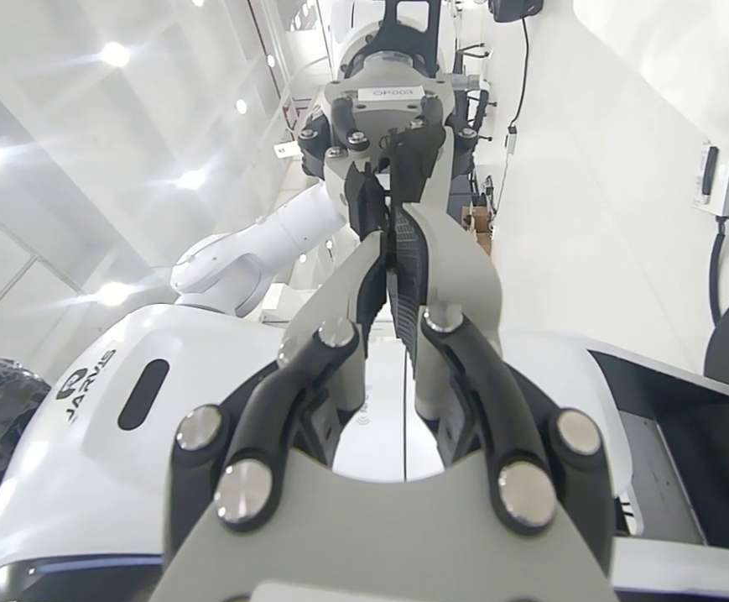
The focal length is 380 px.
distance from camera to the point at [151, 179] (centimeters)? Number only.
505.8

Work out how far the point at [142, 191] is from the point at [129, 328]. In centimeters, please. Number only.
545.1

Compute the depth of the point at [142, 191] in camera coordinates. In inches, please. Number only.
195.7

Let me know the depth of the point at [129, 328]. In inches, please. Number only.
18.4

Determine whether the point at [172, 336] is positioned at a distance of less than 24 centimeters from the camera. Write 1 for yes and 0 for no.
0

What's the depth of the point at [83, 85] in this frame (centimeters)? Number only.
408.7

